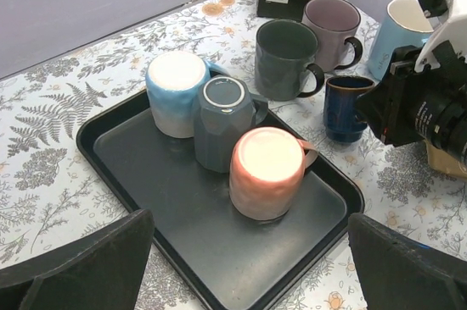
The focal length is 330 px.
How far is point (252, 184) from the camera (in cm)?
35.6
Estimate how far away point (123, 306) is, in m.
0.118
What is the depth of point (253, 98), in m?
0.429
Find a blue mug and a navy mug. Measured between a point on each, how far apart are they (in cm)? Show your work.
Blue mug: pixel (177, 74), depth ~ 41.6 cm
Navy mug: pixel (343, 89), depth ~ 42.7 cm
Gap across the image ~ 21.1 cm
Depth gap = 42.7 - 41.6 = 1.1 cm
Total distance = sqrt(gap across the image**2 + depth gap**2) = sqrt(21.1**2 + 1.1**2) = 21.1 cm
